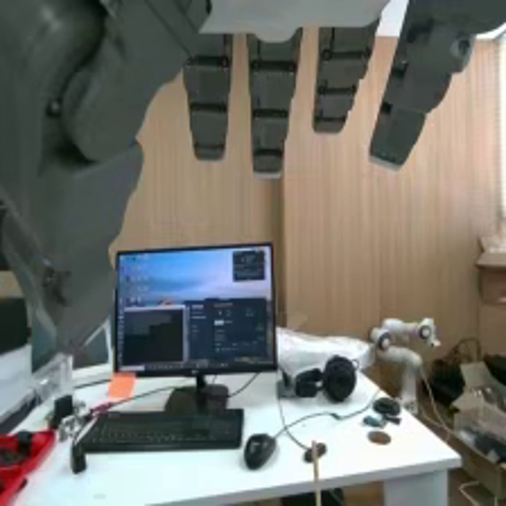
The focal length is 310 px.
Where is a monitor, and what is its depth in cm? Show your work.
Position in the image: (188, 312)
Edge pixels: (117, 320), (275, 315)
Size in the image = √((275 - 117)² + (320 - 315)²) = 158 px
Real size ≈ 52.5 cm
Depth = focal length × real size / size in the image = 310 × 52.5 / 158 = 103.0 cm
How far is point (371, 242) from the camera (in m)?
2.65
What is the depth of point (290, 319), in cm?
233.8
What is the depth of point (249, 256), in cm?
104.5
